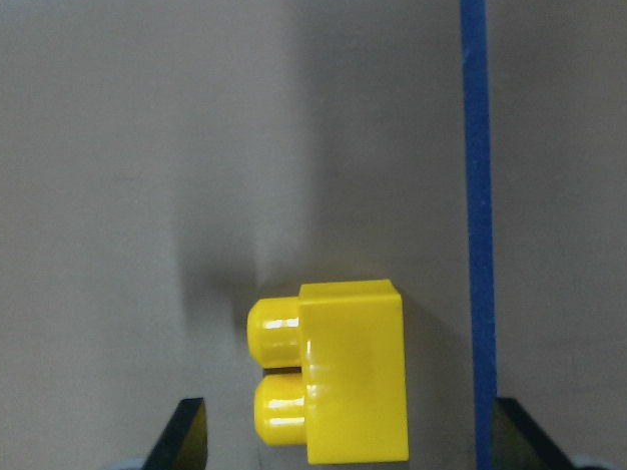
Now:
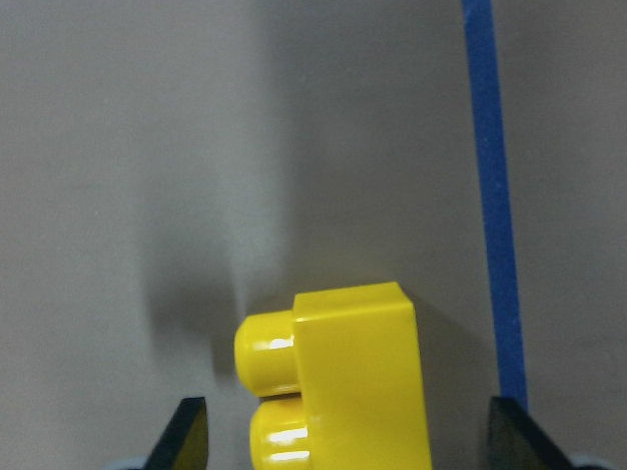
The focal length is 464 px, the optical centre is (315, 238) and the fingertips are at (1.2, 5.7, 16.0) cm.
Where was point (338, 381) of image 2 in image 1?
[333, 359]
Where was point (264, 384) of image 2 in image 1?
[270, 358]
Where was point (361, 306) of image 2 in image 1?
[357, 296]
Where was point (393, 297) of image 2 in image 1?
[385, 291]
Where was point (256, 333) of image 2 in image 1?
[267, 313]
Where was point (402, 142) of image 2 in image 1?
[403, 159]
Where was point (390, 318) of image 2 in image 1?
[381, 309]
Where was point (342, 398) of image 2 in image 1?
[335, 374]
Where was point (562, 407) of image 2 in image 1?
[527, 401]
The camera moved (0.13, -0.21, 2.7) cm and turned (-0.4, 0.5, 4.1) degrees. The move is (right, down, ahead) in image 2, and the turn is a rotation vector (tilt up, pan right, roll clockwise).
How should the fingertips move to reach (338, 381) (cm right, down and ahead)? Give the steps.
In image 1: (333, 359)
Lens distortion: small
Without the rotation = (333, 359) rotated by (0.4, -0.5, -4.1) degrees = (337, 354)
Parallax in y = 354 − 381 = -27 px
Pixels from centre = 354 − 238 = 116 px
Depth = (focal length × move down − pixels from centre × move ahead) ÷ parallax = (464 × (-0.21) − 116 × 2.7) ÷ (-27) = (-97.44 − 313.2) ÷ (-27) = -410.64 ÷ (-27) = 15.2 cm
Right of the camera = (x − centre x) × depth ÷ focal length = (338 − 315) × 15.2 ÷ 464 = 0.8 cm
Down from the camera = (y − centre y) × depth ÷ focal length = (381 − 238) × 15.2 ÷ 464 = 4.7 cm
From the fingertips = (right, down, depth) − fingertips = (0.8, 4.7, 15.2) − (1.2, 5.7, 16.0) = (-0.4, -1.0, -0.8) cm
Between the fingers? maybe
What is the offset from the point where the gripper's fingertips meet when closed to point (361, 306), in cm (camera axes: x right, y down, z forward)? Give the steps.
In image 1: (357, 296)
Lens distortion: small
Without the rotation = (357, 296) rotated by (0.4, -0.5, -4.1) degrees = (357, 290)
Parallax in y = 290 − 306 = -16 px
Pixels from centre = 290 − 238 = 52 px
Depth = (focal length × move down − pixels from centre × move ahead) ÷ parallax = (464 × (-0.21) − 52 × 2.7) ÷ (-16) = (-97.44 − 140.4) ÷ (-16) = -237.84 ÷ (-16) = 14.9 cm
Right of the camera = (x − centre x) × depth ÷ focal length = (361 − 315) × 14.9 ÷ 464 = 1.5 cm
Down from the camera = (y − centre y) × depth ÷ focal length = (306 − 238) × 14.9 ÷ 464 = 2.2 cm
From the fingertips = (right, down, depth) − fingertips = (1.5, 2.2, 14.9) − (1.2, 5.7, 16.0) = (0.3, -3.5, -1.1) cm
Between the fingers? no
